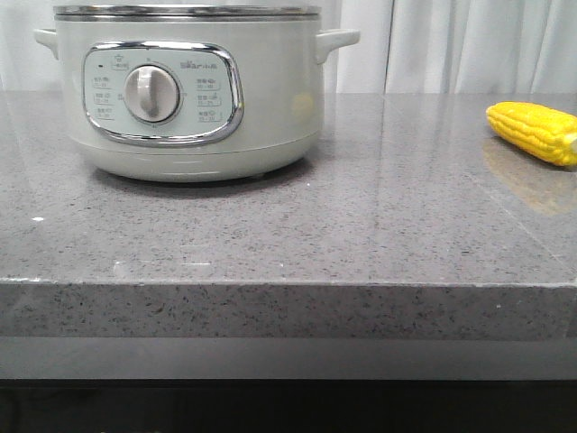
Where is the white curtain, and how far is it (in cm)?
(402, 47), 80.1 cm
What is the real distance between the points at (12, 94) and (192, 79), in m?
0.717
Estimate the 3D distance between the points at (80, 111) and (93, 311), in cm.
18.2
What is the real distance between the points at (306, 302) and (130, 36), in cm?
22.5
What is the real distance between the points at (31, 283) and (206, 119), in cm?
15.8
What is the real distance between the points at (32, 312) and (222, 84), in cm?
19.4
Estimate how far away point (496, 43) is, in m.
0.797
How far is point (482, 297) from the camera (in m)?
0.253
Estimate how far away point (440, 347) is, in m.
0.293
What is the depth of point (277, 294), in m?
0.254
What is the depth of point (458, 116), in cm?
84.7
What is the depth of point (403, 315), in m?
0.259
